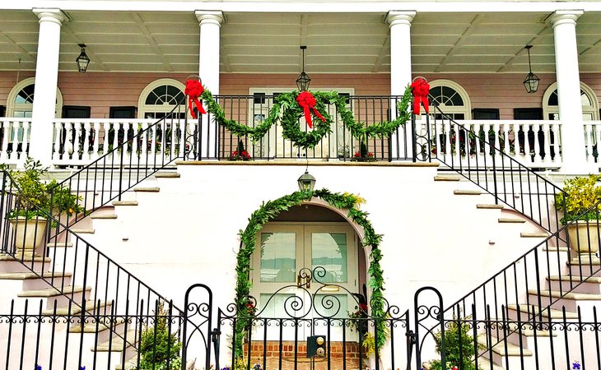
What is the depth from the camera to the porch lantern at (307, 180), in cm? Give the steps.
Edge pixels: (306, 170), (306, 191)
Physical span across the view ≈ 32.7 cm
Apparent span = 191 - 170 = 21 px
Focal length ≈ 470 px
Depth = focal length · physical span / apparent span = 470 · 32.7 / 21 = 731.9 cm
